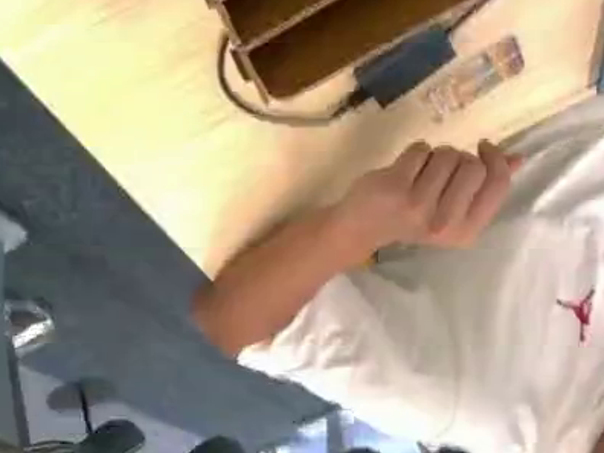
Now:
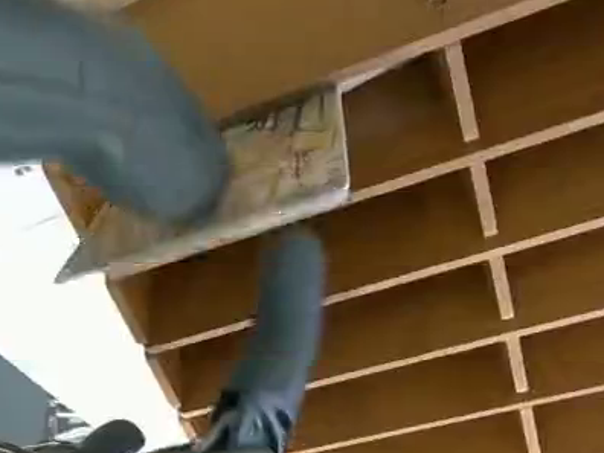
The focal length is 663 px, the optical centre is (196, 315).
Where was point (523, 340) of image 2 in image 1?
out of view
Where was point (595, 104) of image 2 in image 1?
out of view
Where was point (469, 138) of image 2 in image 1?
out of view
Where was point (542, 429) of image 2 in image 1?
out of view
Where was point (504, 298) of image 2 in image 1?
out of view
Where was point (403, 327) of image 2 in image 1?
out of view
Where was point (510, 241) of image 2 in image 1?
out of view
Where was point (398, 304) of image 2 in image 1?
out of view
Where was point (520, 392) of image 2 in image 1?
out of view
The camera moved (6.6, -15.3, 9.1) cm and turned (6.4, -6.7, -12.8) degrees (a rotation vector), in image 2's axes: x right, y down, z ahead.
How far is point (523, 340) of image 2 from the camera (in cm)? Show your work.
In image 1: out of view, so can't triangulate
Depth by eye ≈ 19.6 cm
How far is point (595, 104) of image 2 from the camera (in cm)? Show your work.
In image 1: out of view, so can't triangulate
Depth by eye ≈ 14.2 cm
